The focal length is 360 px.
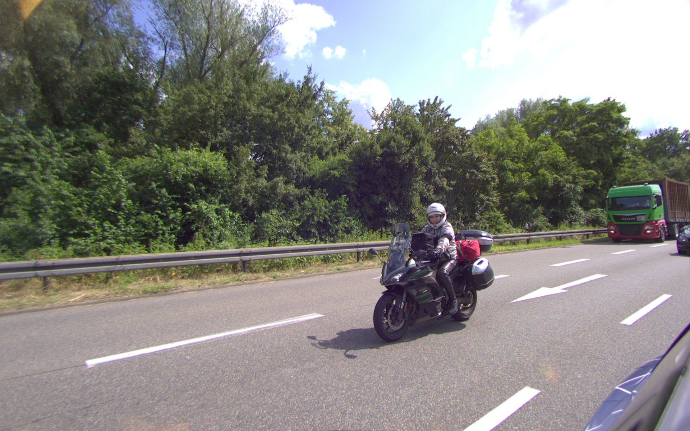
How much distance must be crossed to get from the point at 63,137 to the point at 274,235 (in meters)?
13.0

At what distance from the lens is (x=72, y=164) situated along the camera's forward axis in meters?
16.6

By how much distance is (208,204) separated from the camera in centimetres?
1289

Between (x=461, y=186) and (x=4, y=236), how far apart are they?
21377 mm

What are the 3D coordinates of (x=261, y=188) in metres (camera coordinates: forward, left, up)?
(14.45, 3.19, 0.90)

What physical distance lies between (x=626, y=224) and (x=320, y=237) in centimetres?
1992

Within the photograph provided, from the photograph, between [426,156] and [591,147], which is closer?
[426,156]

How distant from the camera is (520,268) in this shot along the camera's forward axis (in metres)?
10.6

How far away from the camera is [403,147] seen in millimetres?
16555

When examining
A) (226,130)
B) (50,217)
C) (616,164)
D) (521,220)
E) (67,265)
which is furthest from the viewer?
(616,164)

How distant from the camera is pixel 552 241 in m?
20.2

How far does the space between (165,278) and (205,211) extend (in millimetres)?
3756

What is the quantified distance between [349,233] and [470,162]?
1040 cm

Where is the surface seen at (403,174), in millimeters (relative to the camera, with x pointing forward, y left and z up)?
(18124, -3221, 1818)

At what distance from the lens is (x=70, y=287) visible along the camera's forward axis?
7.54 metres

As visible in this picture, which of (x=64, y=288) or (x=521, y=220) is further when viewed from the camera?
(x=521, y=220)

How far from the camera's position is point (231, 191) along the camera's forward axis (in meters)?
13.8

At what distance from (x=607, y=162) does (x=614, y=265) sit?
31.1m

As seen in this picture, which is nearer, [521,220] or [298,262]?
[298,262]

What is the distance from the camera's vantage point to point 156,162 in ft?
40.4

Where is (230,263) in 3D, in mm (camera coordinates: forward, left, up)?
(9956, 3056, -1408)

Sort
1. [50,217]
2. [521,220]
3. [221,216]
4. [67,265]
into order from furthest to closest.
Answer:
[521,220] → [221,216] → [50,217] → [67,265]

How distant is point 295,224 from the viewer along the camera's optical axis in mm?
14250
